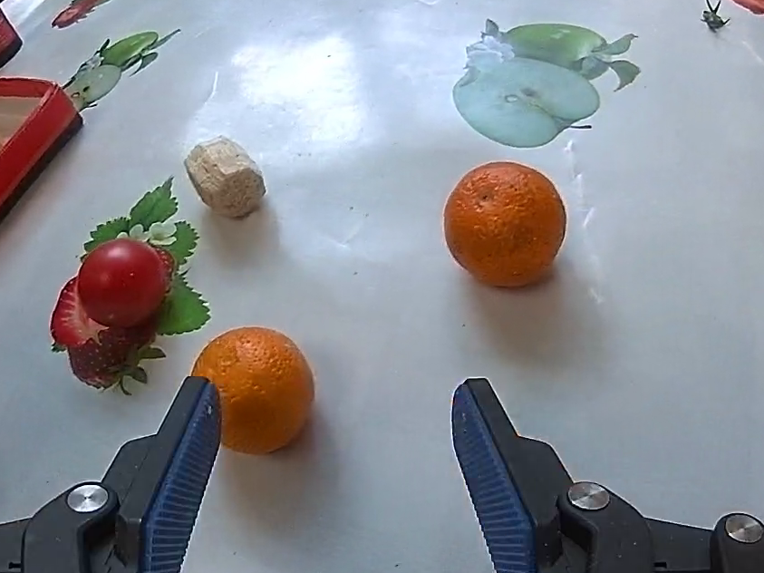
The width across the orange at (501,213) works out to 3.5 cm.
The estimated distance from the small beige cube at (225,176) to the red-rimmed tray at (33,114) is 14.2 cm.
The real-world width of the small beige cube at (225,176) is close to 2.3 cm.
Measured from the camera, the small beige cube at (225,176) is 19.6 cm away.
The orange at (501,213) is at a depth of 14.6 cm.
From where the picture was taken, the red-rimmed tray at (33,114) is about 25.9 cm away.
